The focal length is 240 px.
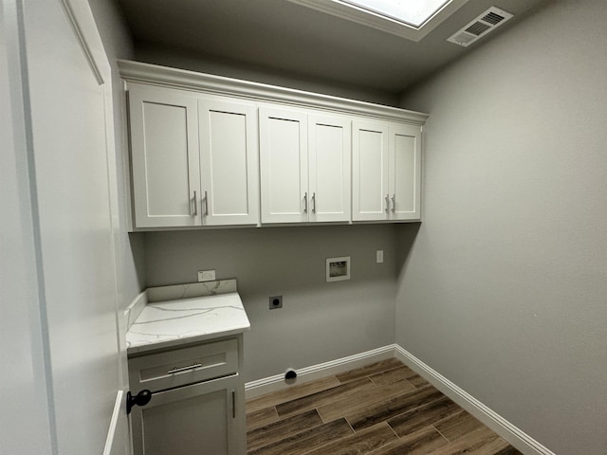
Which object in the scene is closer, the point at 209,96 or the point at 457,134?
the point at 209,96

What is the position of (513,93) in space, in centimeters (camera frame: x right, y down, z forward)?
(130, -83, 150)

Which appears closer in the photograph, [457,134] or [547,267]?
[547,267]

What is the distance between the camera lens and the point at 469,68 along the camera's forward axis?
1734 millimetres

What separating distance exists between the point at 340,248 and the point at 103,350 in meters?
1.85

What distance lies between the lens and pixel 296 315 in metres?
2.12

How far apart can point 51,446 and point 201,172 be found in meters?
1.36

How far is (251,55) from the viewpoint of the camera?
1.79 m

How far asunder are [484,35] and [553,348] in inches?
77.0

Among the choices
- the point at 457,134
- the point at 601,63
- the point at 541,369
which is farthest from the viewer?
the point at 457,134

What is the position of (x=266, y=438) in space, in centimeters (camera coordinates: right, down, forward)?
(-25, 143, 164)

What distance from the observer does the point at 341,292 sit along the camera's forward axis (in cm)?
227

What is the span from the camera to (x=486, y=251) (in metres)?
1.69

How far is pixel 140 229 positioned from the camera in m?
1.40

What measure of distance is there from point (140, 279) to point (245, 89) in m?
1.39

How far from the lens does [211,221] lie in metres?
1.51

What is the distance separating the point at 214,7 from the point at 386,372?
120 inches

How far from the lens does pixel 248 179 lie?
5.20 feet

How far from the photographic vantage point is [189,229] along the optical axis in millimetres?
1602

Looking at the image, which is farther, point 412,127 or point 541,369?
point 412,127

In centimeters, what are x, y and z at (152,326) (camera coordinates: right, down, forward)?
(-81, 53, 129)

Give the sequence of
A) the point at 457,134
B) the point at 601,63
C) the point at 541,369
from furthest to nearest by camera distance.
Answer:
the point at 457,134
the point at 541,369
the point at 601,63

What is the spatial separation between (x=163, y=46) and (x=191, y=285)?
168 cm
